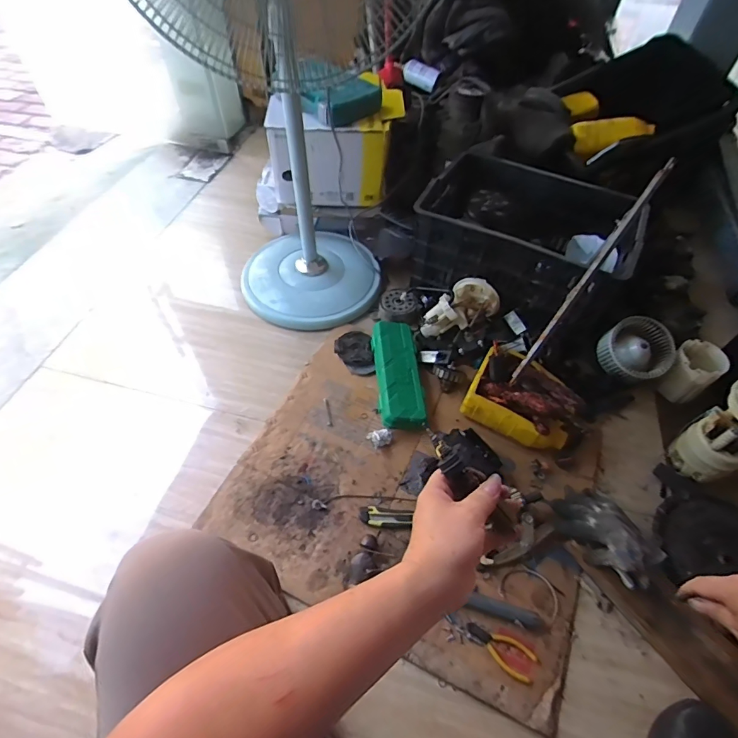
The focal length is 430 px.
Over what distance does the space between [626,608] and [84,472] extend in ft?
3.503

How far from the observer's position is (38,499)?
0.872m

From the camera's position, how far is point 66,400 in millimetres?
1021

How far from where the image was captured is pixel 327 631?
0.305m

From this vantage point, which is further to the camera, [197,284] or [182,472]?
[197,284]

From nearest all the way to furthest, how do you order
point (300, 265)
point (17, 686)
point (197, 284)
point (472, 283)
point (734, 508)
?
point (17, 686) < point (734, 508) < point (472, 283) < point (300, 265) < point (197, 284)

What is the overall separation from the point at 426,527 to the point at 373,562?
445mm

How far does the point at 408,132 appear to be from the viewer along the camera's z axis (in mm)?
1442

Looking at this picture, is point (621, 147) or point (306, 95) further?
point (621, 147)

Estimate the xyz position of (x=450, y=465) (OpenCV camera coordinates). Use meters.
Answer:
(0.077, 0.092, 0.411)

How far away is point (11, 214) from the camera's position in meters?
1.664

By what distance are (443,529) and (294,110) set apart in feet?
2.917

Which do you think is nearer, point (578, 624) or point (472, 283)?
point (578, 624)

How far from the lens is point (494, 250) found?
3.310 feet

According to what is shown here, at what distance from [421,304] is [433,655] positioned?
78.2 centimetres

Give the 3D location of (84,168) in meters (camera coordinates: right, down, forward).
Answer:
(-1.289, -0.906, 1.949)

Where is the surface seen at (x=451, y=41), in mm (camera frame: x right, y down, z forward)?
(291, -1149, 1510)

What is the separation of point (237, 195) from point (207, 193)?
0.418ft

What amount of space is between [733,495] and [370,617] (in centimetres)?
86.5

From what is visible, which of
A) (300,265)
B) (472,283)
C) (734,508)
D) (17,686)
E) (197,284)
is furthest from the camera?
(197,284)

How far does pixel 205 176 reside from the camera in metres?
1.631

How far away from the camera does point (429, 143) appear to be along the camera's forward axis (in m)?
1.371

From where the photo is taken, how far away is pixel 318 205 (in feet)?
4.202
